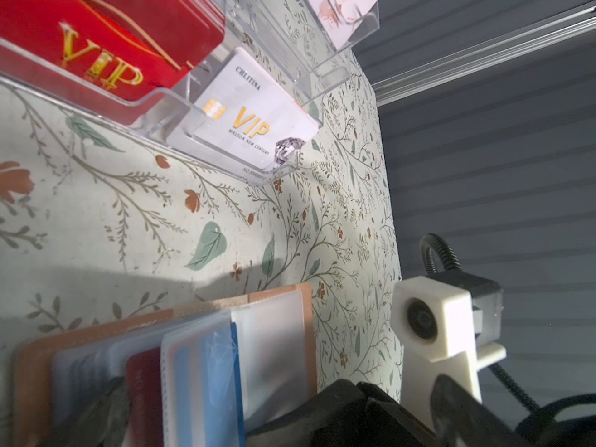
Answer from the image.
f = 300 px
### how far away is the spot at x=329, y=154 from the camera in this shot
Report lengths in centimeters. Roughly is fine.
Around 37 cm.

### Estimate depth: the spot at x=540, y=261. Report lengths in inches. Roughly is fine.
Looks like 24 in.

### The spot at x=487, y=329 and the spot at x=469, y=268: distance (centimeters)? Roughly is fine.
It comes to 56 cm.

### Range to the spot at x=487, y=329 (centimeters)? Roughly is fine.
It's 15 cm away.

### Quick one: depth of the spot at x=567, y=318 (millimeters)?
The depth is 577 mm.

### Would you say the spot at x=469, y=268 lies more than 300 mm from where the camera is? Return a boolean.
True

